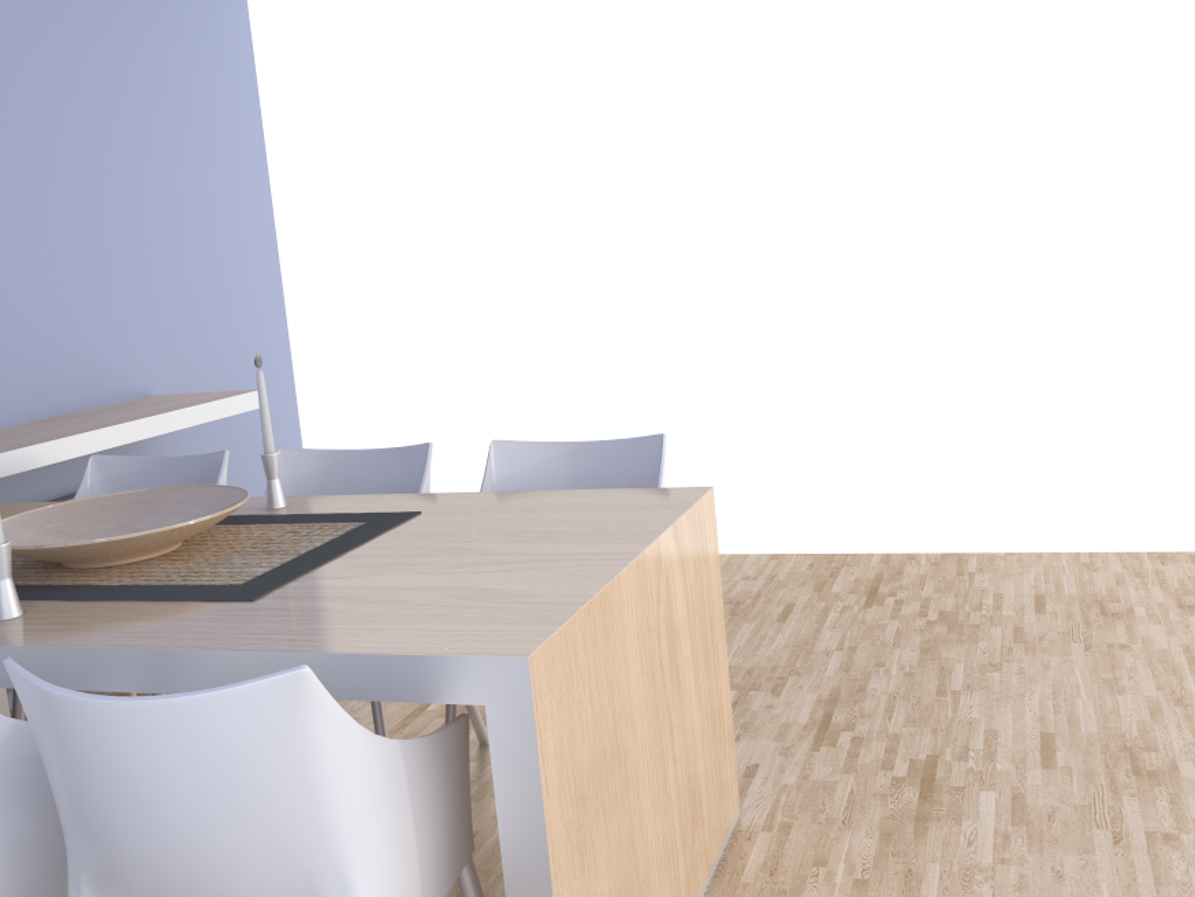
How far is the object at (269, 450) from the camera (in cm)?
267.8
